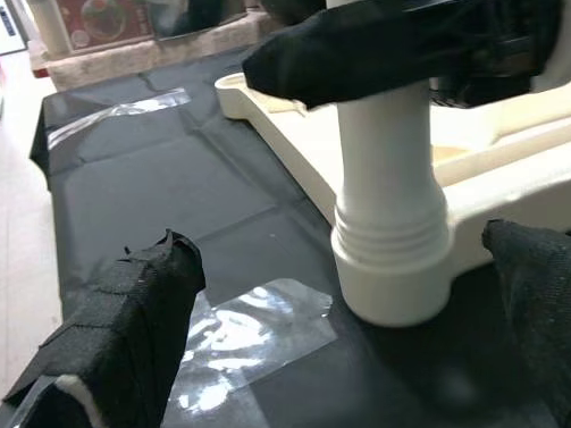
### I'd like to know which is nearer the camera: the surface at (333, 419) or the surface at (142, 334). Tell me briefly.
The surface at (142, 334) is closest.

